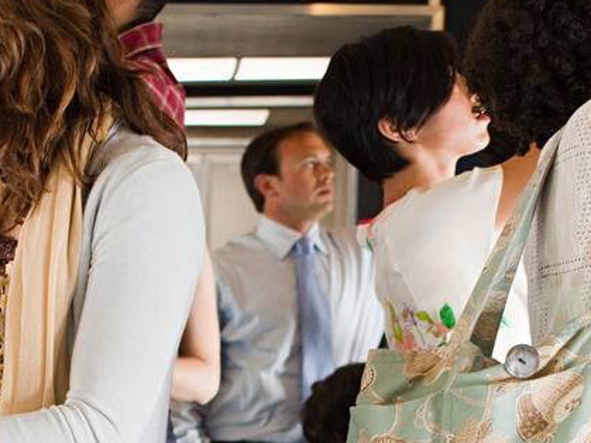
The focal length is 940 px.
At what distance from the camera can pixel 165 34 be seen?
14.3 feet

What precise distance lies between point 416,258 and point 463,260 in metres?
0.08

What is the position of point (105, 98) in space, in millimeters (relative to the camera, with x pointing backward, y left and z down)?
(-1239, 252, -163)

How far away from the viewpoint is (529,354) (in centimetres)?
93

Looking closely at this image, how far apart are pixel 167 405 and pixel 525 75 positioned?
636mm

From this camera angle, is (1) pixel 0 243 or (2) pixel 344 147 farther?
(2) pixel 344 147

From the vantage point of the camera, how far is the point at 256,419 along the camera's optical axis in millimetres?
2996

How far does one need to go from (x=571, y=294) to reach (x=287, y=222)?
2.44 meters

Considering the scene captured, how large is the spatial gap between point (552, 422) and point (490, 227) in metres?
0.62

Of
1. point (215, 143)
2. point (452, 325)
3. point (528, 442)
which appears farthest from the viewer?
point (215, 143)

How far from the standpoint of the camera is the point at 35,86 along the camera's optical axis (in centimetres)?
113

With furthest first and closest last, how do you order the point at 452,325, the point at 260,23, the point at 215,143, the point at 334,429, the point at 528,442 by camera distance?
the point at 215,143
the point at 260,23
the point at 334,429
the point at 452,325
the point at 528,442

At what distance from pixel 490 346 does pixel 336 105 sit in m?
0.98

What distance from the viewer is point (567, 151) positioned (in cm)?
99

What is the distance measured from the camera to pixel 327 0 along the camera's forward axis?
430cm

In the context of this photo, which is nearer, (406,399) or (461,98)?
(406,399)

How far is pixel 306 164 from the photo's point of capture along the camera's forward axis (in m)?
3.52

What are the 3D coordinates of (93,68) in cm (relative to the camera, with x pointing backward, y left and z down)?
(-118, 25, -19)

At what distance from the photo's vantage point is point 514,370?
0.93m

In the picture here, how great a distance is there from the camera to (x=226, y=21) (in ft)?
14.0

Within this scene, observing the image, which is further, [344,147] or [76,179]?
[344,147]

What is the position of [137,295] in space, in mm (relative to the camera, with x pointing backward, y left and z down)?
(-1099, 184, 86)

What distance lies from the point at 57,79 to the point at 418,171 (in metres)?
0.92
